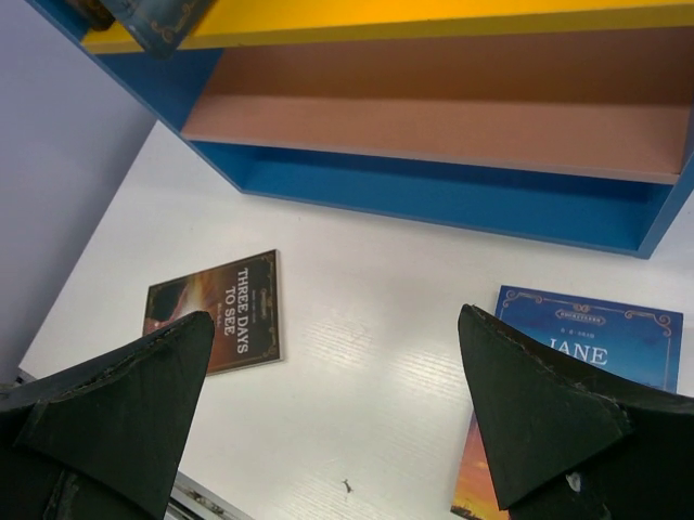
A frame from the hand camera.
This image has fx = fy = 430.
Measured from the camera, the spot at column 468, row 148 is 35.0 cm away.
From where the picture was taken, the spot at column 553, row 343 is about 37.2 cm away.
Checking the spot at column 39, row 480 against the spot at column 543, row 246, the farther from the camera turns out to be the spot at column 543, row 246.
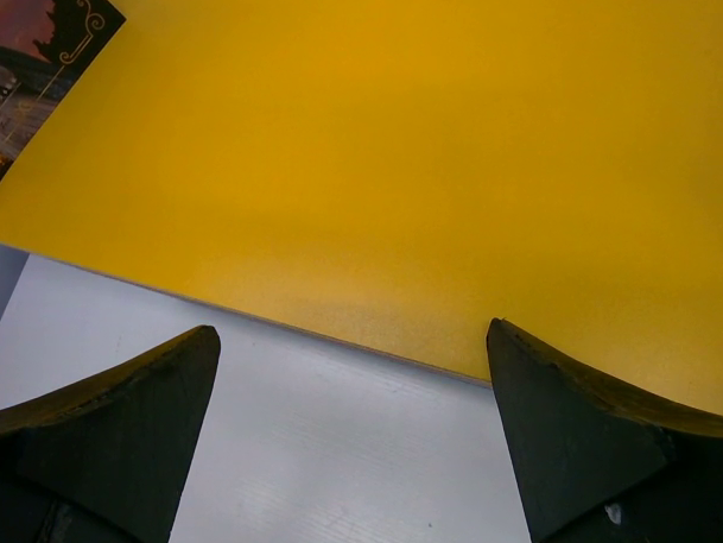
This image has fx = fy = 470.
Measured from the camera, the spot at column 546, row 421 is 10.0 cm away.
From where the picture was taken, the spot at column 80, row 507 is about 7.9 cm away.
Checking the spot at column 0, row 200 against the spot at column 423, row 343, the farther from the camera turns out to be the spot at column 0, row 200.
